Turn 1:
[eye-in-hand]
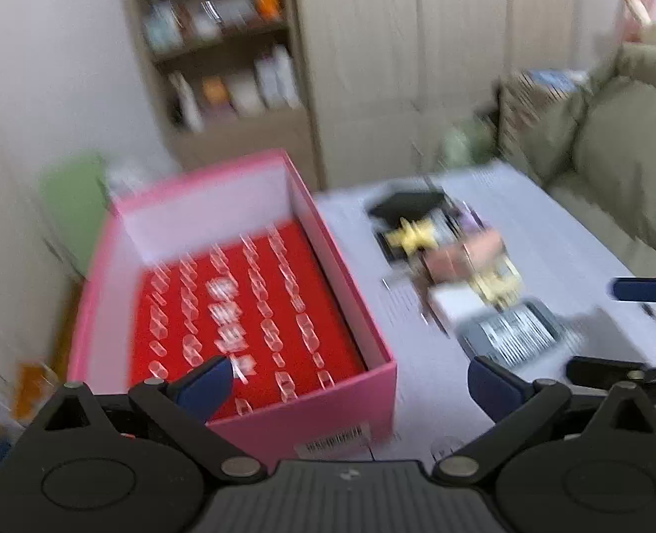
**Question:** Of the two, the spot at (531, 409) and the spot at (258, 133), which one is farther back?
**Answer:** spot at (258, 133)

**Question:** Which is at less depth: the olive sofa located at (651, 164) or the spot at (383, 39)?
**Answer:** olive sofa located at (651, 164)

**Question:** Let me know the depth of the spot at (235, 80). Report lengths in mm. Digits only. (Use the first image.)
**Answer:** 1134

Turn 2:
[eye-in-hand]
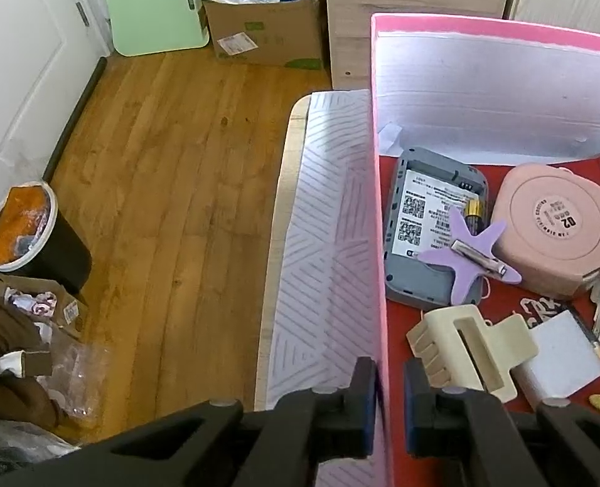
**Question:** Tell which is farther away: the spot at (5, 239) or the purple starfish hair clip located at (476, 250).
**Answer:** spot at (5, 239)

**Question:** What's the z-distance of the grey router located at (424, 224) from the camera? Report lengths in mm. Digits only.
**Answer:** 257

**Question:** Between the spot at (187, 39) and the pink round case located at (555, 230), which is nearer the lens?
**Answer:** pink round case located at (555, 230)

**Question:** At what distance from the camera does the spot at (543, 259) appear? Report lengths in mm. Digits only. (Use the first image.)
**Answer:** 363

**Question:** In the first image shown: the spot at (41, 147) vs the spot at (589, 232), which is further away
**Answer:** spot at (41, 147)

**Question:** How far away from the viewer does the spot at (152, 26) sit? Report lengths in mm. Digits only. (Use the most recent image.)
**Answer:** 1400

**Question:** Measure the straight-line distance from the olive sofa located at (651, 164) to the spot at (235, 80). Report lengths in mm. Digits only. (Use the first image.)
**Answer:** 1207

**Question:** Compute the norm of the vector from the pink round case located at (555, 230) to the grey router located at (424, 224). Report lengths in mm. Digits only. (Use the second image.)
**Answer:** 76

